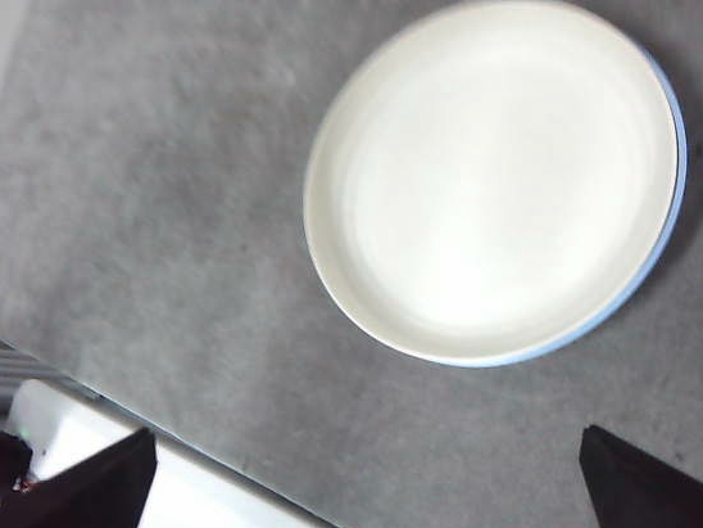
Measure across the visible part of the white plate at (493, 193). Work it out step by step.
Real size ≈ 21.8 cm
Edges: (305, 183), (683, 183)
Size in pixels = 683 − 305 = 378 px
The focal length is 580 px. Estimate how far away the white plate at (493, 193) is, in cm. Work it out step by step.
Distance = focal length × real size ÷ size in pixels = 580 × 21.8 ÷ 378 = 33.4 cm
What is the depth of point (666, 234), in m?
0.27
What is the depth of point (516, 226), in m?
0.32
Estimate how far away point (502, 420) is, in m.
0.31
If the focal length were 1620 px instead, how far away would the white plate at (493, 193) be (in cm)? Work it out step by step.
Distance = focal length × real size ÷ size in pixels = 1620 × 21.8 ÷ 378 = 93.4 cm
